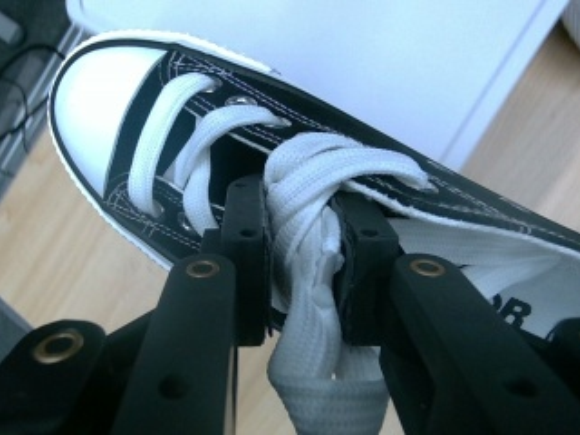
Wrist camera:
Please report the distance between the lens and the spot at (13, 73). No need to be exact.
1277mm
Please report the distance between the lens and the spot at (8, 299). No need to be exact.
428mm
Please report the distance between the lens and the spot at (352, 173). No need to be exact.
105mm
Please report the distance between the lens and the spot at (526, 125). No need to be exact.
354mm
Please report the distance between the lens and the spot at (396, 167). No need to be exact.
109mm
